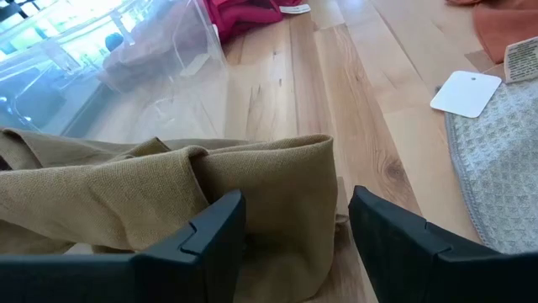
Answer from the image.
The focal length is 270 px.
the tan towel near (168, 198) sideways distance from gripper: Left by 56 mm.
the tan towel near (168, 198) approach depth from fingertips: 9 mm.
